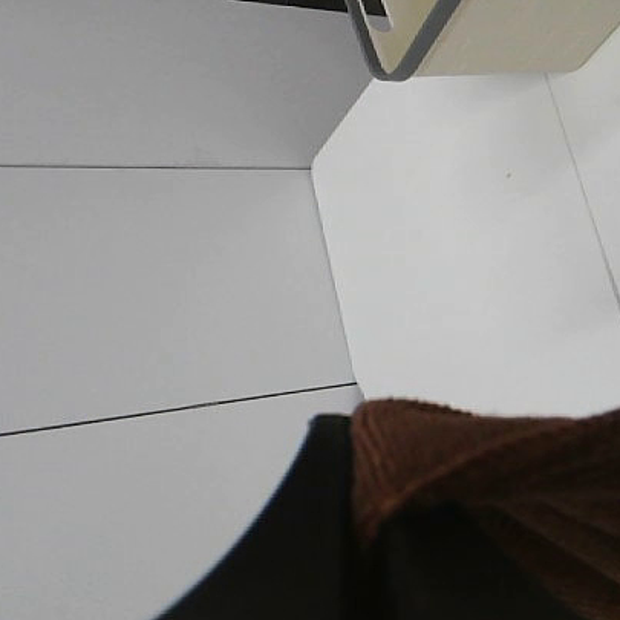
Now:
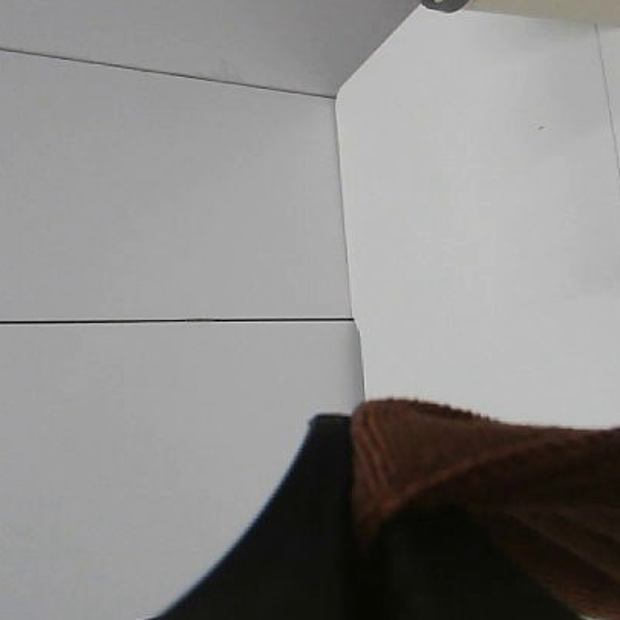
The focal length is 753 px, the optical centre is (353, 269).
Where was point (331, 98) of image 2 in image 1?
[306, 170]
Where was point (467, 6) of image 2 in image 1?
[417, 74]
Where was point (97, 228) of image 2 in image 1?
[92, 326]
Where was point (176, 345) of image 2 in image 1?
[183, 432]
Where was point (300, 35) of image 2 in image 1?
[271, 114]
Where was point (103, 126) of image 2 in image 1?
[88, 226]
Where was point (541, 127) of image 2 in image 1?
[508, 174]
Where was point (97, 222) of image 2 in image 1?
[92, 320]
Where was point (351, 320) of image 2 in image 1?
[354, 384]
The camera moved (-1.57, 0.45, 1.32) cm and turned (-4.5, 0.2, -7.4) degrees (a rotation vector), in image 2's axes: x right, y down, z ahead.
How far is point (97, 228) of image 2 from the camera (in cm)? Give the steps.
Match in image 1: (92, 326)
Lens distortion: small
Corrected for the turn = (92, 326) rotated by (4.5, -0.2, 7.4) degrees = (88, 233)
Shift in x = 88 - 97 = -9 px, too small to triangulate
Depth by eye ≈ 103.2 cm
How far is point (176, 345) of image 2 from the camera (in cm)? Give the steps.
Match in image 1: (183, 432)
Lens distortion: small
Corrected for the turn = (183, 432) rotated by (4.5, -0.2, 7.4) degrees = (167, 348)
Shift in x = 167 - 176 = -9 px, too small to triangulate
Depth by eye ≈ 103.3 cm
